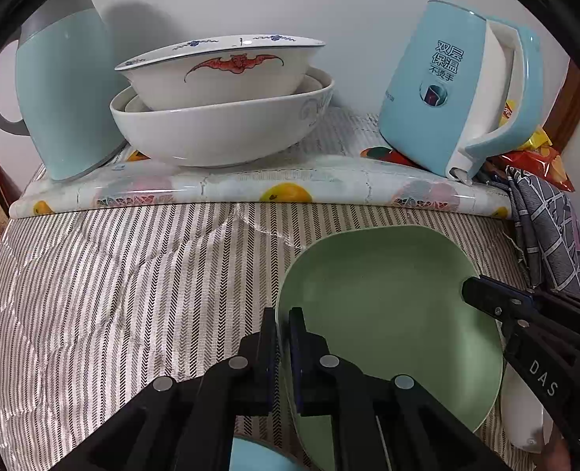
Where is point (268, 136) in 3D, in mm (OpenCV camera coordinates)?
(-14, -65, 149)

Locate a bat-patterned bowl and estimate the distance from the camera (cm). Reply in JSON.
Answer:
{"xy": [221, 71], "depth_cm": 11.6}

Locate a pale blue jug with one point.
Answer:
(60, 94)

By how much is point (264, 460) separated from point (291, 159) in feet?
0.680

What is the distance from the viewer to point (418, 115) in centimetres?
19.8

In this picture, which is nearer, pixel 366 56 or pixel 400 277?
pixel 400 277

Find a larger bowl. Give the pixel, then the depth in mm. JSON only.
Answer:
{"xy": [221, 129], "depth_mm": 130}

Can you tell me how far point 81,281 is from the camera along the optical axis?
131 millimetres

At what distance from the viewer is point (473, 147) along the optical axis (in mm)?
165

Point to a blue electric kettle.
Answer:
(465, 94)

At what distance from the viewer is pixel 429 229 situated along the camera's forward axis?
0.146 metres

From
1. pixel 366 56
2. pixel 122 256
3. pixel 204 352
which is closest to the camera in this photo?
pixel 204 352

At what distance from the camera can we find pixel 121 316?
125 mm

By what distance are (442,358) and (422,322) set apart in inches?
1.23

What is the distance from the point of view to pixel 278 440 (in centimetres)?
9.5

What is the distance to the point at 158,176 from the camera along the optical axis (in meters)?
0.167

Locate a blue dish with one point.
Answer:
[261, 468]

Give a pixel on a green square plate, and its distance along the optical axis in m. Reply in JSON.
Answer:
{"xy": [386, 318], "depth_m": 0.140}

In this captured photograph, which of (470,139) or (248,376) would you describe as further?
(470,139)

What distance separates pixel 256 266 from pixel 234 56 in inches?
5.23

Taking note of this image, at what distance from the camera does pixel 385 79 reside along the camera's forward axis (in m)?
0.271

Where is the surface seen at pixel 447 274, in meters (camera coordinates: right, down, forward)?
(0.114, 0.026, 0.146)

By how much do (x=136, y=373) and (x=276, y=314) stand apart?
9.6cm
